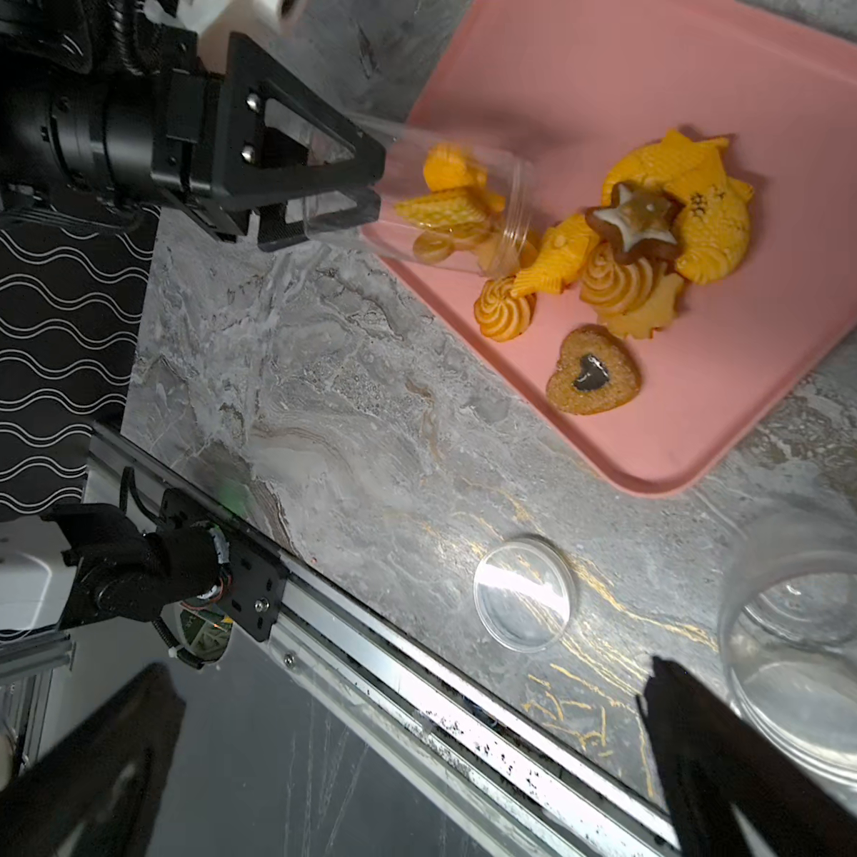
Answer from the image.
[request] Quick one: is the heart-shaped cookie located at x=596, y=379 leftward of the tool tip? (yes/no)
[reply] no
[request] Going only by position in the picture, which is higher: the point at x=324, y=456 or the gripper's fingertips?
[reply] the point at x=324, y=456
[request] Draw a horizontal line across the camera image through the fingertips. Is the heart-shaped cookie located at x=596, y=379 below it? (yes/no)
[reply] no
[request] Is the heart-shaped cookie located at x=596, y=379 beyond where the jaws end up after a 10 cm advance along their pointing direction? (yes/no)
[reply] yes
